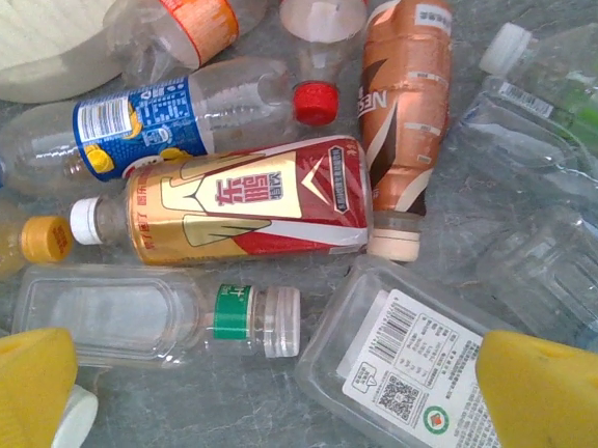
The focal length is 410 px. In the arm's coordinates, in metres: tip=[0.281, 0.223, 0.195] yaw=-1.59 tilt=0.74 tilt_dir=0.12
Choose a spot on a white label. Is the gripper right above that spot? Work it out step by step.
White label: pixel (537, 106)
Where the gripper would land: (309, 323)
Offset right in the image ≈ 0.139 m
Offset up in the image ≈ 0.125 m
Image right, in the arm's axes = (cos(yaw), sin(yaw)) = (cos(-1.59), sin(-1.59)) = (-0.019, -1.000)
Image up, in the arm's axes = (-sin(yaw), cos(yaw)) = (1.000, -0.019)
Move = offset right * image right + offset up * image up = 0.139 * (-0.019, -1.000) + 0.125 * (1.000, -0.019) = (0.122, -0.141) m
Goal = tip + move = (0.281, 0.223) + (0.122, -0.141) = (0.403, 0.082) m
Length of the move = sqrt(0.122^2 + (-0.141)^2) = 0.186 m
Lined up (within 0.02 m)? 0.186 >= 0.02, so no
